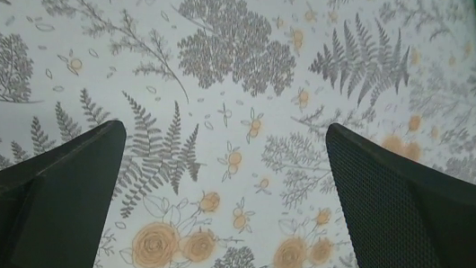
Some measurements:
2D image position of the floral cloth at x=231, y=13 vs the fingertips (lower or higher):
Higher.
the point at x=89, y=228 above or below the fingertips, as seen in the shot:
Below.
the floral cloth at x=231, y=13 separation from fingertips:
18.0 cm.
